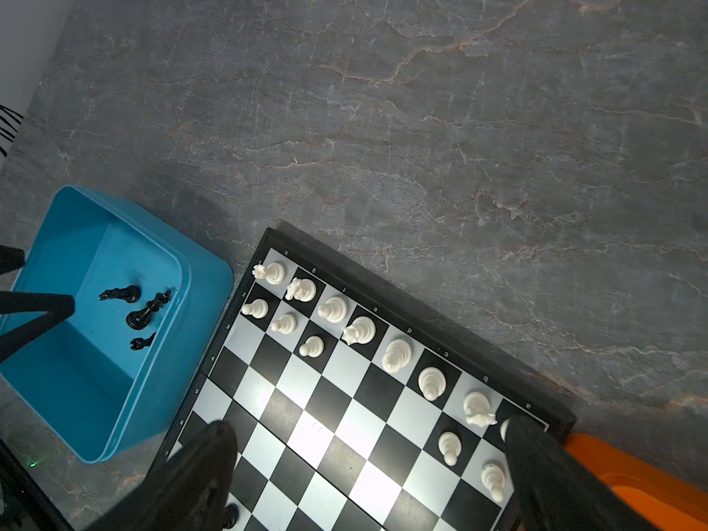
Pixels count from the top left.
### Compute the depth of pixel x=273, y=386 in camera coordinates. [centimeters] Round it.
26 centimeters.

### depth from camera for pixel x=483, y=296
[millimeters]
234 millimeters.

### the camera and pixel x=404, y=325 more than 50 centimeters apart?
No.

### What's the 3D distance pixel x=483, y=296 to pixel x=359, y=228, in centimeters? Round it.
12 centimeters.

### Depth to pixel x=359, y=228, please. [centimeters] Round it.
27 centimeters.

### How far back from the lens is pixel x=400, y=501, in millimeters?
224 millimeters.

